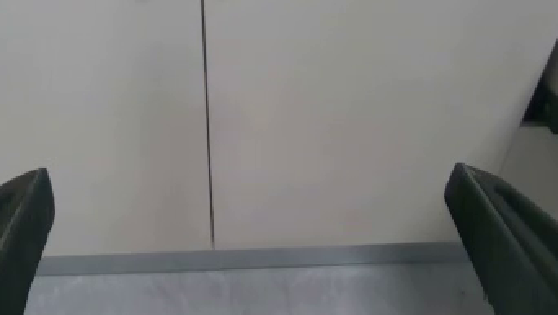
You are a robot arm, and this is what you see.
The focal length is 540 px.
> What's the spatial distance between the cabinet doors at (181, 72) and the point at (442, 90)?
~33.3 cm
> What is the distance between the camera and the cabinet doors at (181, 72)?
~65.3 cm
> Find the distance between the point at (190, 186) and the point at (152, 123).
~12.3 cm
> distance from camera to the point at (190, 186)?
~76.9 cm
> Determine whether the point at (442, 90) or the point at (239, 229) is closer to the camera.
The point at (442, 90)
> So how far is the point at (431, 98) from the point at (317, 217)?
~24.4 cm
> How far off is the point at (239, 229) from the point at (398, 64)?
~33.9 cm
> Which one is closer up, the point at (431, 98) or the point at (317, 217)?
The point at (431, 98)
